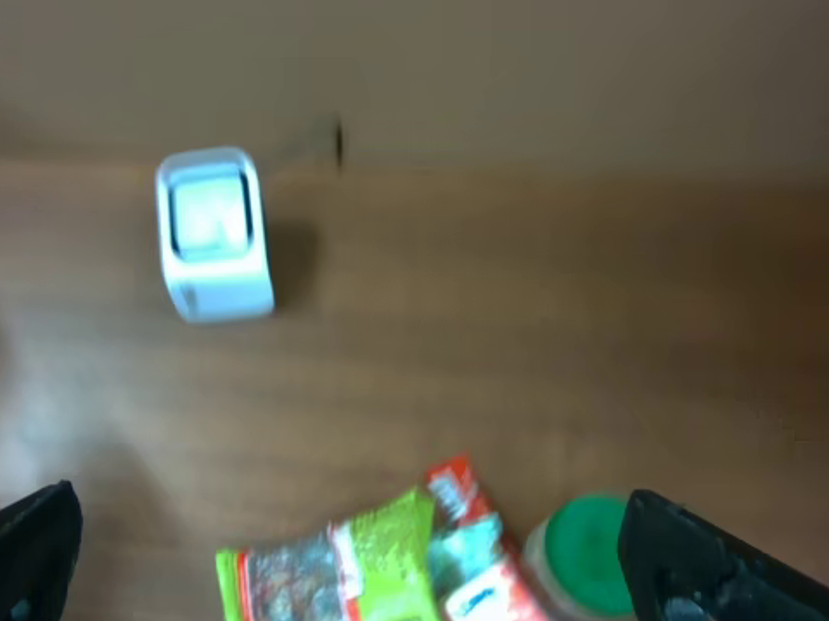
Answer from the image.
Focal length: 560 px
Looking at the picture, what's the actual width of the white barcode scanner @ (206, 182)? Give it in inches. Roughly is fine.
3 inches.

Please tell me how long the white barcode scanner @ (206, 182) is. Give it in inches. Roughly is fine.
6 inches.

